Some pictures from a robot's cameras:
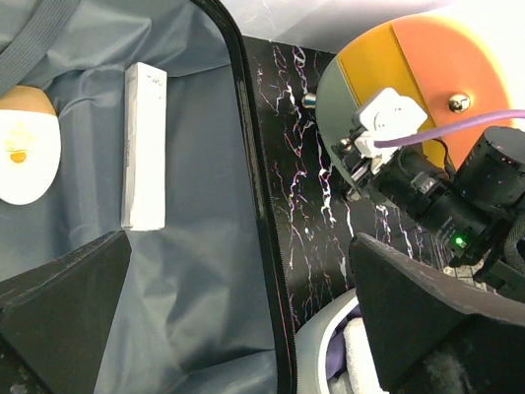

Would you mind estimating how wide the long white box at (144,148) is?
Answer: Roughly 3.9 centimetres.
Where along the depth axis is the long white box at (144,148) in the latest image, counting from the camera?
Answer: Roughly 37.1 centimetres.
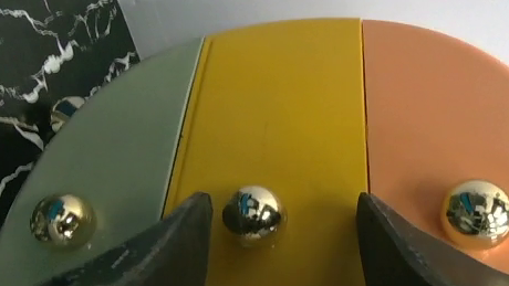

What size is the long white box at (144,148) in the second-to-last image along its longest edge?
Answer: Roughly 16.5 centimetres.
